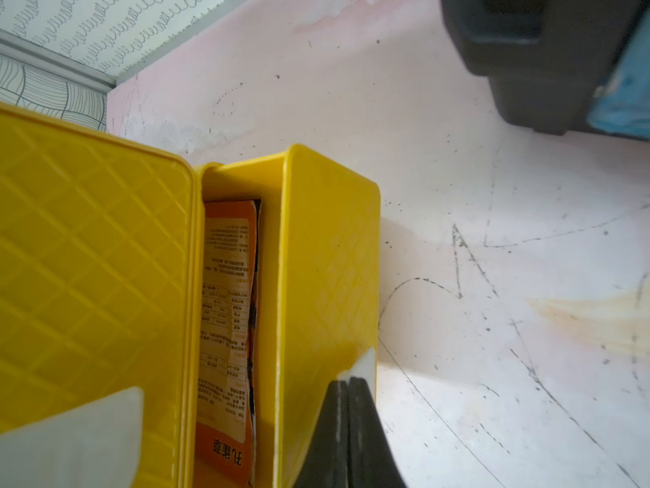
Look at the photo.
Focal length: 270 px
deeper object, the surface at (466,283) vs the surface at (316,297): the surface at (466,283)
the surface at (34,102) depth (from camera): 53.3 cm
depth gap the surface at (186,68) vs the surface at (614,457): 26.9 cm
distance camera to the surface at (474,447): 18.6 cm
